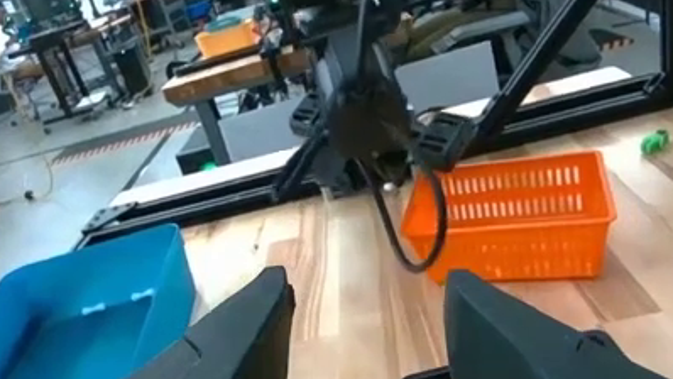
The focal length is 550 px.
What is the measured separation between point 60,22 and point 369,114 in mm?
5301

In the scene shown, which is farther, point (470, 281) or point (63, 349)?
point (63, 349)

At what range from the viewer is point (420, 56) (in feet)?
5.594

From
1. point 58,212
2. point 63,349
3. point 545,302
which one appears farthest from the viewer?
point 58,212

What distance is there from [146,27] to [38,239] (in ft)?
8.642

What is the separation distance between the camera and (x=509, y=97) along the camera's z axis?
613mm

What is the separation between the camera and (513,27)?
167.5 centimetres

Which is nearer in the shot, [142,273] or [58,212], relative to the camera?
[142,273]

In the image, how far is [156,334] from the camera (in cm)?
39.8

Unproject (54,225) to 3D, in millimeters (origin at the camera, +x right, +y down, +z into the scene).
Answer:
(-1750, 226, 3347)

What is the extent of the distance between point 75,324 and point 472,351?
0.541 m

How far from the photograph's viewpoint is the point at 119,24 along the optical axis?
5.062 metres

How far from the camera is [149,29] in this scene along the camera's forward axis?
17.026ft

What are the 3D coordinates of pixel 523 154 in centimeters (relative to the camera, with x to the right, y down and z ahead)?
(20.8, -3.8, 61.5)

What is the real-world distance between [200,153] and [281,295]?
2097mm

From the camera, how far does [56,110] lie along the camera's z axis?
5524 millimetres

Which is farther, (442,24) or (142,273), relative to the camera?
(442,24)

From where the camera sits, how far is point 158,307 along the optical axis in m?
0.415

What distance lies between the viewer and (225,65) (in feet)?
5.551

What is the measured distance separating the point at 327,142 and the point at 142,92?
5412 mm

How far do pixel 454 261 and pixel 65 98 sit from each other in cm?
561.7

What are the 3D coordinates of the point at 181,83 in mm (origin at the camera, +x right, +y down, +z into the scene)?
(-467, -319, 1650)

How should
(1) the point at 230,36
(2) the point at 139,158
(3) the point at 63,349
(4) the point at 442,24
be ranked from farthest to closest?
(2) the point at 139,158 > (1) the point at 230,36 > (4) the point at 442,24 > (3) the point at 63,349
